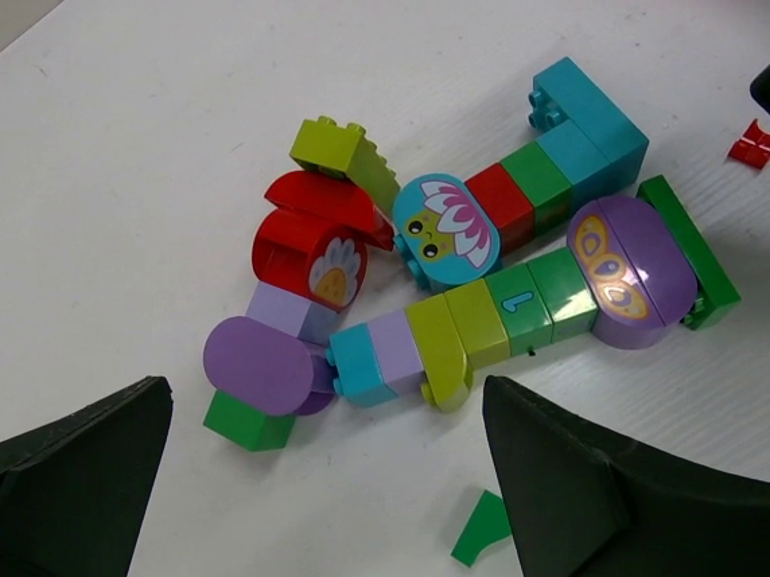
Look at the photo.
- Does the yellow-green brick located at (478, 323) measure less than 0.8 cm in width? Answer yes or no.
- No.
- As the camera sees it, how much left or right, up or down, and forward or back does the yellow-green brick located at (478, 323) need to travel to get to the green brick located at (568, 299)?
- Right by 3.6 cm; up by 1.0 cm; back by 0.9 cm.
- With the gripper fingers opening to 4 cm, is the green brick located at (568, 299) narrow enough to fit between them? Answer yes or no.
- Yes.
